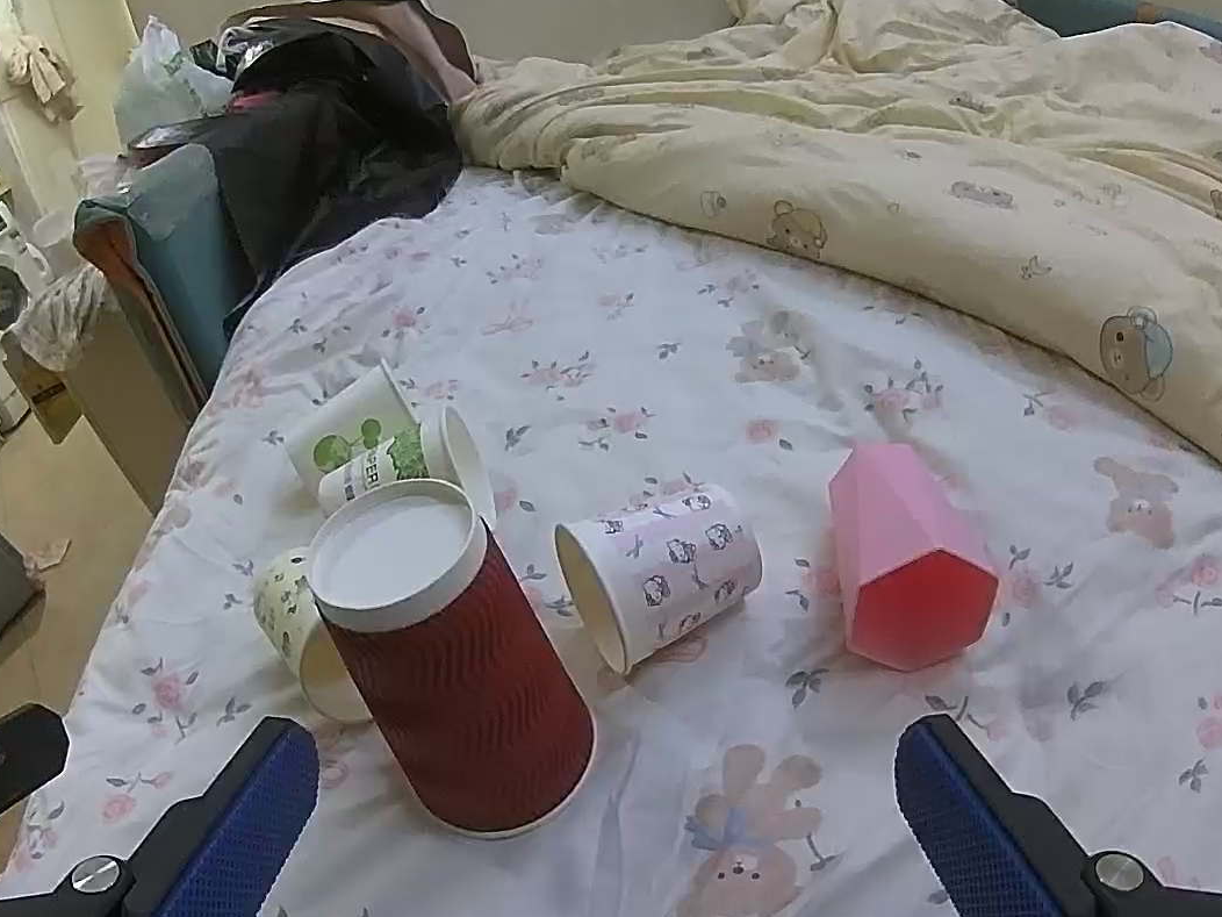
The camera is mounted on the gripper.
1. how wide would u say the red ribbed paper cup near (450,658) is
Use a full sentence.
The breadth of the red ribbed paper cup near (450,658) is about 65 mm.
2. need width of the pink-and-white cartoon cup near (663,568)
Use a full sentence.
The span of the pink-and-white cartoon cup near (663,568) from edge to edge is 55 mm.
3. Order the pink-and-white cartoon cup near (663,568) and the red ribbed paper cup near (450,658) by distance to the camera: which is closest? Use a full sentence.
Measured from the camera, the closer of the pink-and-white cartoon cup near (663,568) and the red ribbed paper cup near (450,658) is the red ribbed paper cup.
